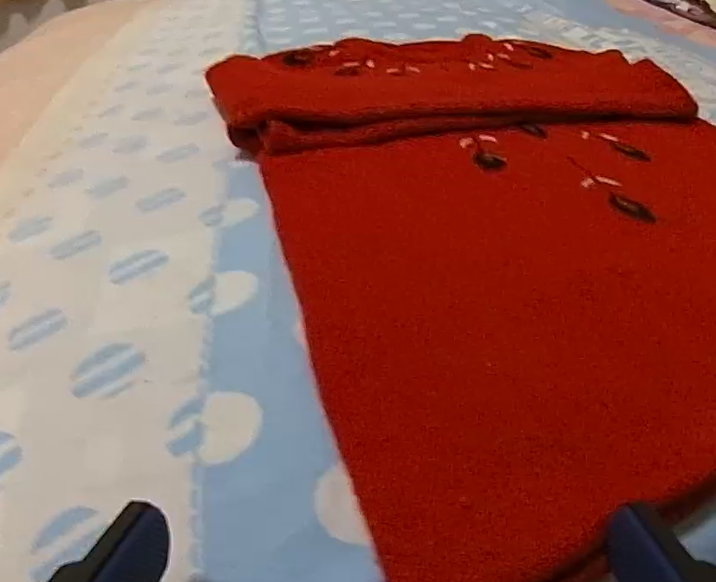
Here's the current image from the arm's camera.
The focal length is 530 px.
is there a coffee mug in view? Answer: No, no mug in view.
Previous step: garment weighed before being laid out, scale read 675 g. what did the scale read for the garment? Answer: The scale read 675 g.
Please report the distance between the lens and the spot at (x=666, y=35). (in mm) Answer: 707
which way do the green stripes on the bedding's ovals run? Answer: The stripes on those ovals are blue and white, not green, and they run at a slant.
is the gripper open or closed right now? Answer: The gripper is open, with its two fingertips well apart.
